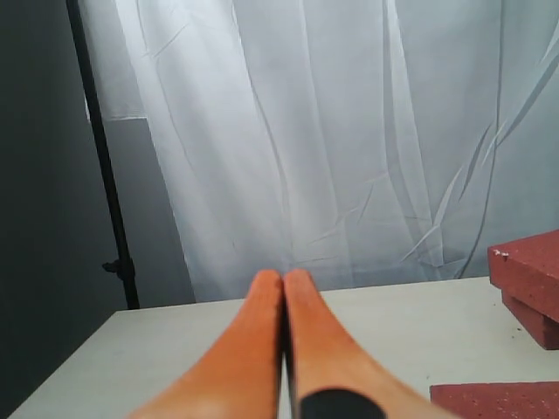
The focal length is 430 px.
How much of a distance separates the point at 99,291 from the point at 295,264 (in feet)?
1.307

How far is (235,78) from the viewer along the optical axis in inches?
27.78

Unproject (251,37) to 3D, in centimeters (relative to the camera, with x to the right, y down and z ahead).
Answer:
(-4.2, -24.3, 68.9)

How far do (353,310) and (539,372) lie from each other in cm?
24.7

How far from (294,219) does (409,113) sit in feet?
0.842

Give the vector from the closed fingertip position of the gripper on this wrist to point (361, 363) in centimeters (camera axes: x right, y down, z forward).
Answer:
(1.2, -0.3, -4.7)

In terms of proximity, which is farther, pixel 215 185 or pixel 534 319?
pixel 215 185

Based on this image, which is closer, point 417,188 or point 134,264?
point 417,188

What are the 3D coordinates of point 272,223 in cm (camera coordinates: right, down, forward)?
(-1.1, 5.8, 75.3)

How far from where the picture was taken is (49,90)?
76.9cm

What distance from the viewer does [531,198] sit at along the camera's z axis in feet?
2.289

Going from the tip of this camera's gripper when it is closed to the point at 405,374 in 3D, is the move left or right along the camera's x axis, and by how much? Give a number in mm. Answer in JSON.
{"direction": "right", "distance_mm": 138}

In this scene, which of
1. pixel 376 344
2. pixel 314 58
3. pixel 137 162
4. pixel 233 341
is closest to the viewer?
pixel 233 341

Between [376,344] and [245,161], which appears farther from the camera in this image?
[245,161]

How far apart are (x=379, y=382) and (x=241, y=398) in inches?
0.84

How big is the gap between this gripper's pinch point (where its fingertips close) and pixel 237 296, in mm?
693

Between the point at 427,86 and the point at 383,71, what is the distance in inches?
2.90

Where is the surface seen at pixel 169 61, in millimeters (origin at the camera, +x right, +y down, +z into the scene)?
(-180, -212, 713)

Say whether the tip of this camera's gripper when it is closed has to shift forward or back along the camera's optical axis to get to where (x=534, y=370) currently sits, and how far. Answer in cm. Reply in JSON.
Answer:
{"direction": "forward", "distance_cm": 33.2}

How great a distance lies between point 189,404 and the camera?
61mm

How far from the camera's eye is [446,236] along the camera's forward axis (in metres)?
0.727

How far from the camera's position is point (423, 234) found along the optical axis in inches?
28.74

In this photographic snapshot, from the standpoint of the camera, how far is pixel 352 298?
678mm

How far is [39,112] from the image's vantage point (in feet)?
2.491

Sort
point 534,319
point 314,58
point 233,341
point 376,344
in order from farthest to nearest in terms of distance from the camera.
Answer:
point 314,58 → point 376,344 → point 534,319 → point 233,341

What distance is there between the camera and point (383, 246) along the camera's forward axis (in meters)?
0.741

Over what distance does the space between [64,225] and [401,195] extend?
615 millimetres
